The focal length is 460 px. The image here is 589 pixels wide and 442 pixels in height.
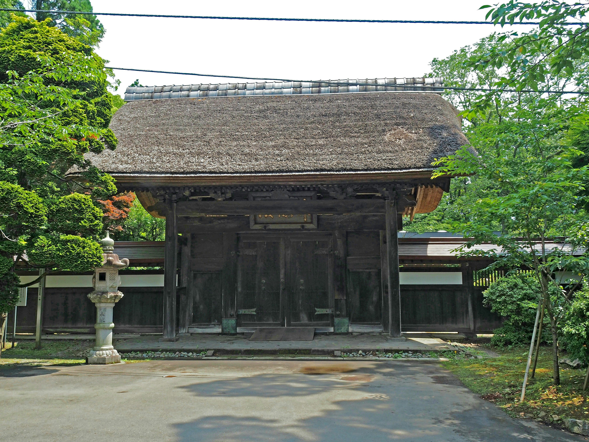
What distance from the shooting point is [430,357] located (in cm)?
894

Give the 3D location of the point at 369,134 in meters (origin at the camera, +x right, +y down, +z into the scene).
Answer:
(1.76, -2.03, 10.85)

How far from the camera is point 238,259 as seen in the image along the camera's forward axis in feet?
38.2

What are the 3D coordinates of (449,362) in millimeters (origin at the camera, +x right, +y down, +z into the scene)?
(2853, 2604, 8477)

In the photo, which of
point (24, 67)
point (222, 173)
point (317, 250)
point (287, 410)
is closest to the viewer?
point (287, 410)

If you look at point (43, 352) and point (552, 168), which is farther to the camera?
point (43, 352)

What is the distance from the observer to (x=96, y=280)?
850 centimetres

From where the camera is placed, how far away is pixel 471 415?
5.03 meters

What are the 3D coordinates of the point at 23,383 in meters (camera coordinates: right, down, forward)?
(-3.88, 2.32, 6.68)

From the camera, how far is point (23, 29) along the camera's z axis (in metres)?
8.34

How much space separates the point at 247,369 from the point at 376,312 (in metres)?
4.44

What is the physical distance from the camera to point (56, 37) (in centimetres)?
833

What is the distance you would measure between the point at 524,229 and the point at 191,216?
7644mm

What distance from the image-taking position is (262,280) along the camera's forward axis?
11551mm

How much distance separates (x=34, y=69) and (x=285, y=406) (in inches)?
276

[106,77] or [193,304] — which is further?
[193,304]

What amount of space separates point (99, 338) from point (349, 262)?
18.9 ft

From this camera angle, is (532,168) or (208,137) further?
(208,137)

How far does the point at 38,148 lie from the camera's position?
7594 millimetres

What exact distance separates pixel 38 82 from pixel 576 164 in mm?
10950

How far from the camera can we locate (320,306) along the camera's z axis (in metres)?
11.4

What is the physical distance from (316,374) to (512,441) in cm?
345

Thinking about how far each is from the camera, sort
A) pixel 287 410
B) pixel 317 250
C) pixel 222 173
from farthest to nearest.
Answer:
pixel 317 250, pixel 222 173, pixel 287 410
